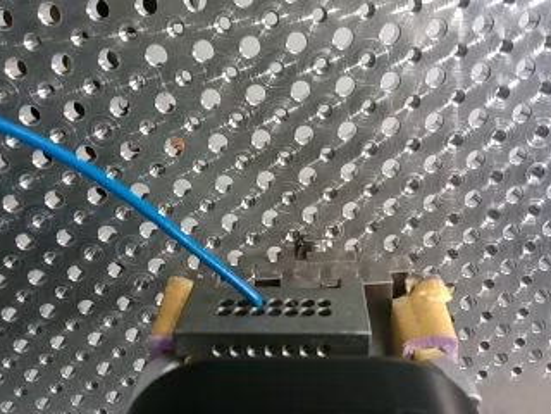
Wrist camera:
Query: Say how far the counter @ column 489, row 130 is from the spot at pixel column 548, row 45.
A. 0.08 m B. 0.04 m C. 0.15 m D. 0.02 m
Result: B
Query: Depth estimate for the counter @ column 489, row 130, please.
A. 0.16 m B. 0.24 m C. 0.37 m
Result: B
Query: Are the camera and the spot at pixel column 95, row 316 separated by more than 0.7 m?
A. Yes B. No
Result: B
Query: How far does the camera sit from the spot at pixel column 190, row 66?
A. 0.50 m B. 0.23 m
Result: B
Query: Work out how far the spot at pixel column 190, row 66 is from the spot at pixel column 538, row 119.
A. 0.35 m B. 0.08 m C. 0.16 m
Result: C
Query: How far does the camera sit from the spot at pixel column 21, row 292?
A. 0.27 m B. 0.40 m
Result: A
